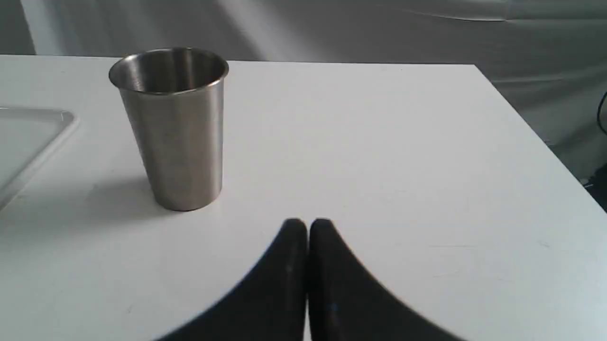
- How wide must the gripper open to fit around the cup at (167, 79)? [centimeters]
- About 7.2 cm
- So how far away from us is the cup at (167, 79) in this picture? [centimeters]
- About 36.9 cm
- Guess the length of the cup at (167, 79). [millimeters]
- About 137 mm
